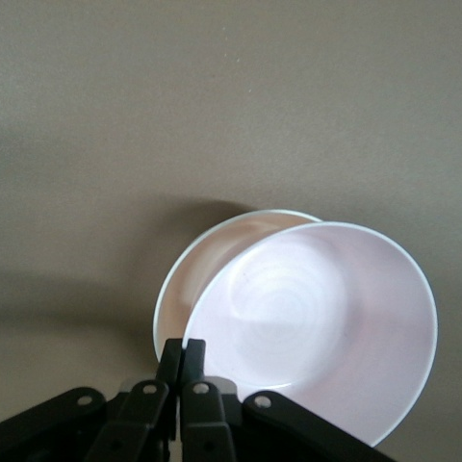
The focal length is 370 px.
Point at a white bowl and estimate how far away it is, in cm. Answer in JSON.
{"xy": [319, 317], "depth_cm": 19.9}
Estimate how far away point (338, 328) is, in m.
0.197
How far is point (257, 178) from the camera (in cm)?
21.0
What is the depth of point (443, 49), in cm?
21.4
